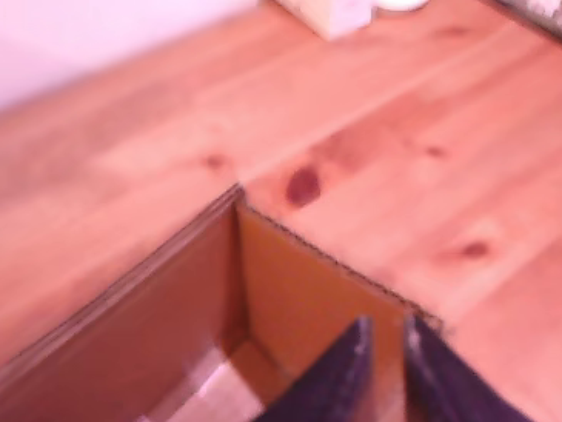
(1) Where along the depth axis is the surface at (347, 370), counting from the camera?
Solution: Around 0.104 m.
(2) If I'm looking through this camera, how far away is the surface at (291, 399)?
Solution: About 0.096 m from the camera.
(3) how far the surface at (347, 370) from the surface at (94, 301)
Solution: 0.184 m or so.
